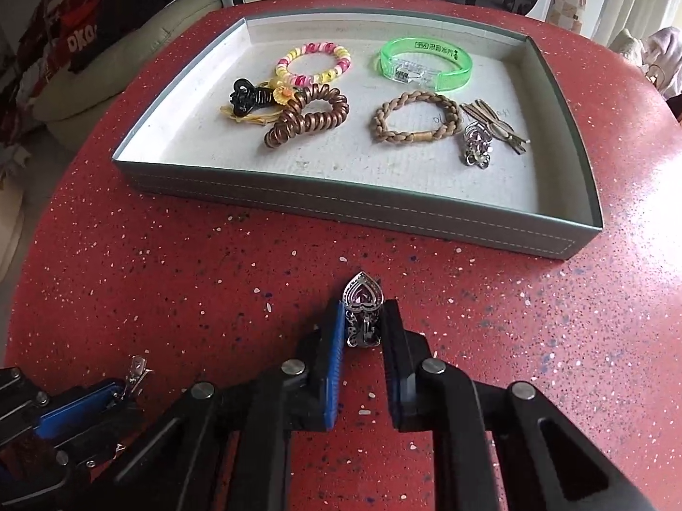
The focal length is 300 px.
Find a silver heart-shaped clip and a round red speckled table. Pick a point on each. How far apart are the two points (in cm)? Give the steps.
Silver heart-shaped clip: at (363, 295), depth ≈ 12.9 cm
Round red speckled table: at (610, 316), depth ≈ 11.8 cm
Difference in the image plane ≈ 14.0 cm
Depth difference = 12.9 − 11.8 = 1.1 cm
Straight-line distance = √(difference in the image plane² + depth difference²) = √(14.0² + 1.1²) = 14.0 cm
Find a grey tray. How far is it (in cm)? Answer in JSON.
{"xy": [319, 195], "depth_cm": 13.0}
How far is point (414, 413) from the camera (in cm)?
6.6
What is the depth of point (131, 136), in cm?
15.4
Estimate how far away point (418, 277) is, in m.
0.137
